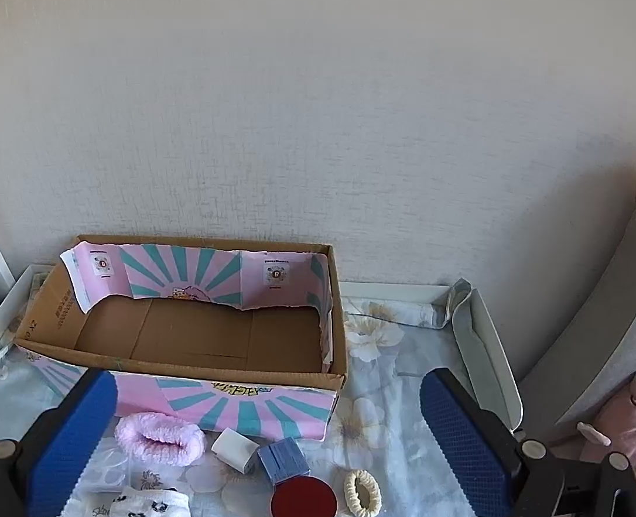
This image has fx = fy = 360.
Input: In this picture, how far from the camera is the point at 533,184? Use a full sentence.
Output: From where the picture was taken, the point at 533,184 is about 35.6 centimetres away.
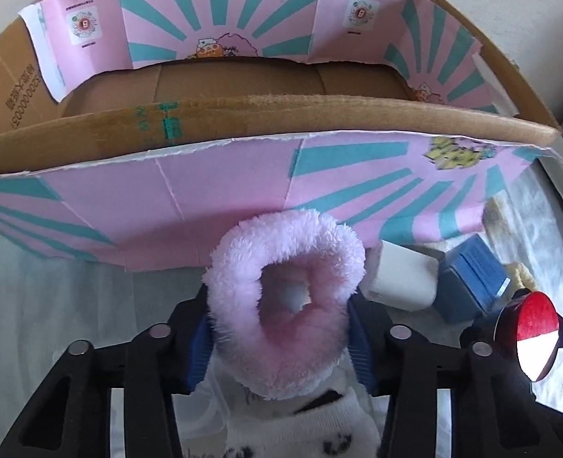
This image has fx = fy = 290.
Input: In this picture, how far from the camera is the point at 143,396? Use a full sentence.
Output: From where the picture was taken, the point at 143,396 is about 5.5 centimetres away.
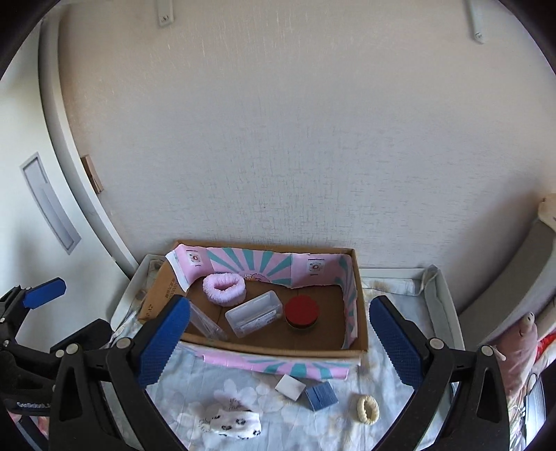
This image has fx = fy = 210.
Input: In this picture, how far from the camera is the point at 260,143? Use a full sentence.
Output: From where the picture was taken, the point at 260,143 is about 23.8 centimetres away.
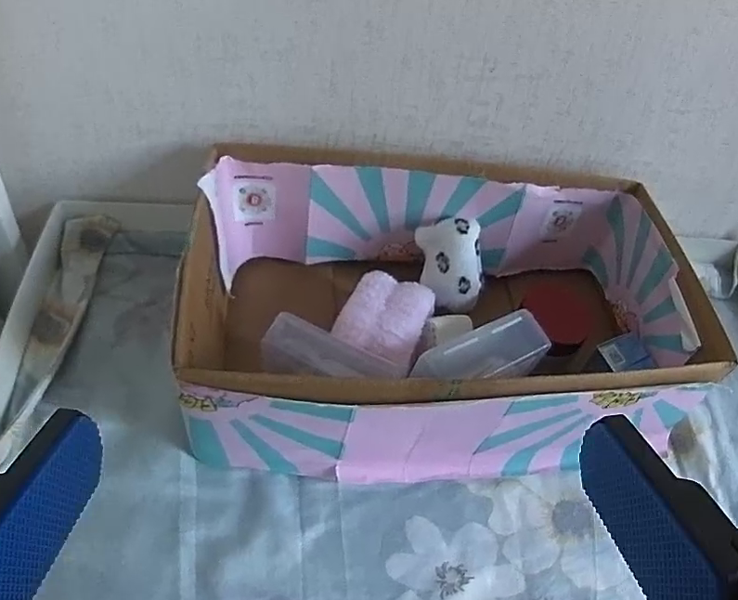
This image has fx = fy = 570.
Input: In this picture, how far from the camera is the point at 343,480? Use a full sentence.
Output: From where the picture was taken, the point at 343,480 is about 36.5 centimetres away.
